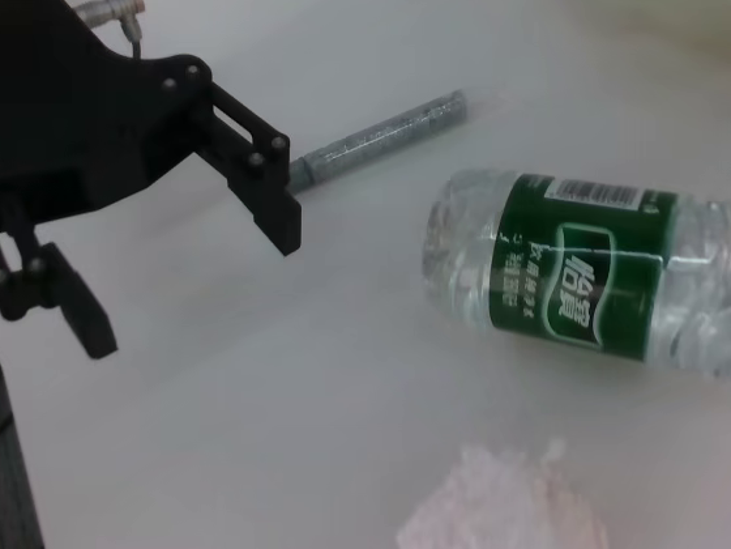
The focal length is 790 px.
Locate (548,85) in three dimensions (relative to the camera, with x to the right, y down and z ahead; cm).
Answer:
(8.8, -9.1, 38.0)

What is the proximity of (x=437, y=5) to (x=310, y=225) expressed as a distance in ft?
0.498

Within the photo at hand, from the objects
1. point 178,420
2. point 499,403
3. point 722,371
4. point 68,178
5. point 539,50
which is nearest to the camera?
point 68,178

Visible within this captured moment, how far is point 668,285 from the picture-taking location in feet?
0.823

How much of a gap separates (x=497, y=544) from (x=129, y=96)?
0.615 ft

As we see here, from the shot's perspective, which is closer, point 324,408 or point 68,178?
point 68,178

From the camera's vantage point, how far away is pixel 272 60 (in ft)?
1.453

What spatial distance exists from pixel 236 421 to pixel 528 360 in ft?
0.395

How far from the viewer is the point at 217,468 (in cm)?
31.7

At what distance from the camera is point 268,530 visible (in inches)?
11.72

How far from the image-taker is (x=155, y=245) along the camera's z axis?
0.391 m

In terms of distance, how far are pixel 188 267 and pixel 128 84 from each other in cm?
16.2

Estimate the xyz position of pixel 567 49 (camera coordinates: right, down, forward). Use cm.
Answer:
(9.9, -11.1, 38.9)

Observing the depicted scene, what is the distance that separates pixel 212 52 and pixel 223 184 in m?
0.104

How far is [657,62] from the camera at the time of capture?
1.210ft

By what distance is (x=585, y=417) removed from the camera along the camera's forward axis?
0.945ft

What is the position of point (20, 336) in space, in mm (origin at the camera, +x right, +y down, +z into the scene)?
(-164, 30, 383)

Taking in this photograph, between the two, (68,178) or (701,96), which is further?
(701,96)

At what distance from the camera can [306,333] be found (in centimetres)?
34.0

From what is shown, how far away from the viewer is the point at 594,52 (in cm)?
38.2

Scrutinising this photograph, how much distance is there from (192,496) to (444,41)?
0.843ft

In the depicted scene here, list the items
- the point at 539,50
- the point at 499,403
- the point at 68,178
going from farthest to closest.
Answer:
the point at 539,50, the point at 499,403, the point at 68,178

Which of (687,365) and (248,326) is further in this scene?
(248,326)
